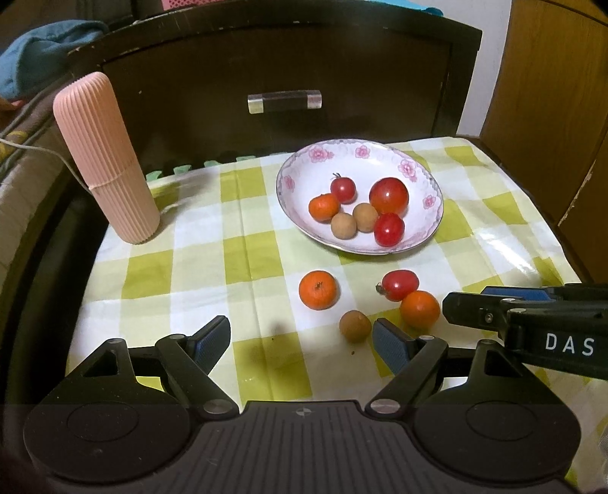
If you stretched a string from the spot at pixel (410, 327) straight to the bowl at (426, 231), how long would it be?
about 0.097m

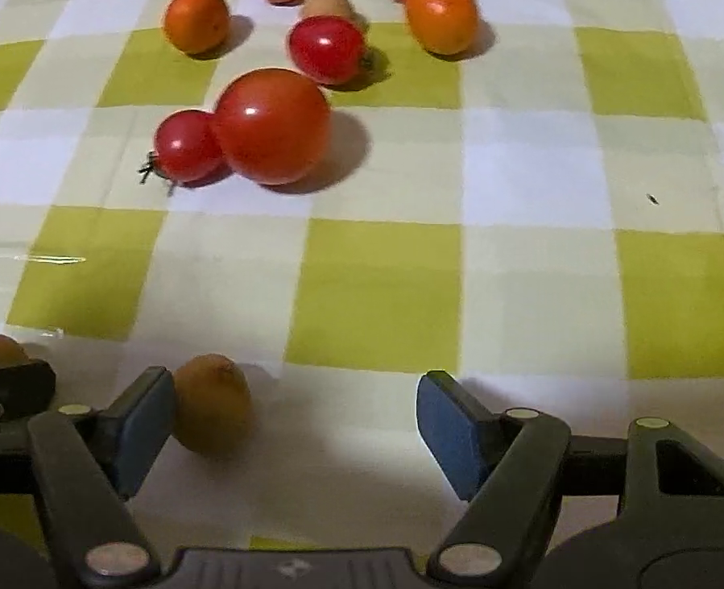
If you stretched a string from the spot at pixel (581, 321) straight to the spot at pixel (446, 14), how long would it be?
about 0.139m

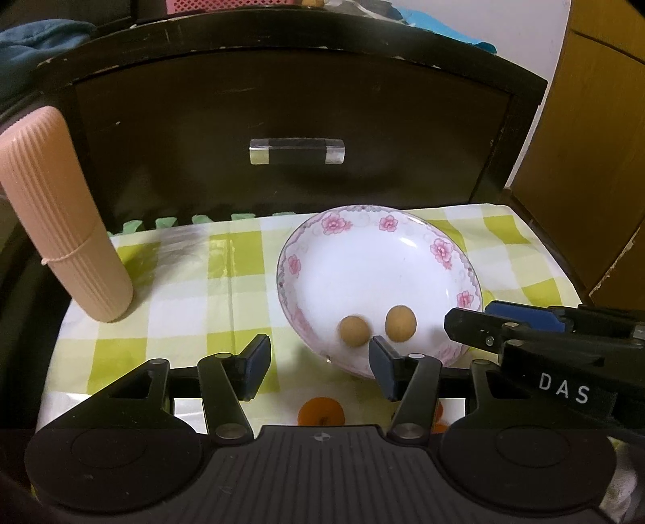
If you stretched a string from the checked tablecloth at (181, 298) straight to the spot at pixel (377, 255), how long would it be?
about 0.195m

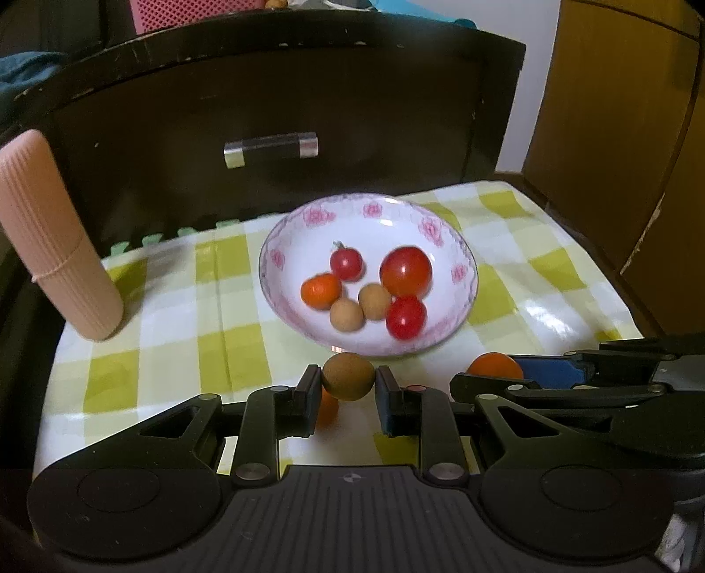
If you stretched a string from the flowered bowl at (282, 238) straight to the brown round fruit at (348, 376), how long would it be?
about 0.183m

